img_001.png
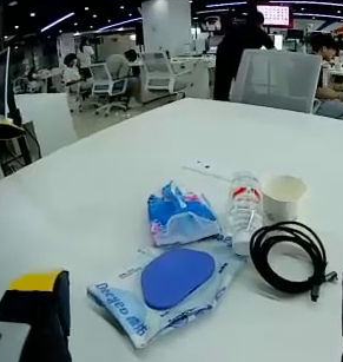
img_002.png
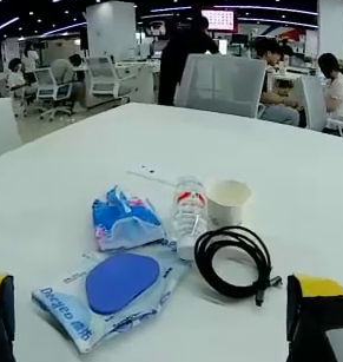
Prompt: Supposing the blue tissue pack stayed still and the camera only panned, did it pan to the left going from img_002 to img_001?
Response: Yes.

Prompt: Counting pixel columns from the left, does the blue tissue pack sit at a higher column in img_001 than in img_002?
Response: Yes.

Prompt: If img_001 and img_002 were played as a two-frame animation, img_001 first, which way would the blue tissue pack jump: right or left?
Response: Left.

